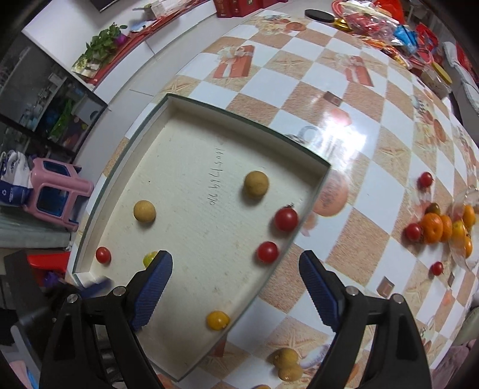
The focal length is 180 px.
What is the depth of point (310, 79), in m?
0.20
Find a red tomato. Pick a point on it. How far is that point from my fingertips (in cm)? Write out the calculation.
Where the fingertips would meet: at (236, 255), depth ~ 12.9 cm
Red tomato: at (267, 252), depth ~ 15.9 cm
Ahead = object depth - fingertip depth = 15.9 - 12.9 = 3.0 cm
Right of the fingertips ~ 2.8 cm
Down from the fingertips ~ 0.6 cm
Total distance = sqrt(ahead**2 + right**2 + down**2) = sqrt(3.0**2 + 2.8**2 + 0.6**2) = 4.1 cm
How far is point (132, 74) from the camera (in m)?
0.99
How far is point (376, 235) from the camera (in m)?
0.16
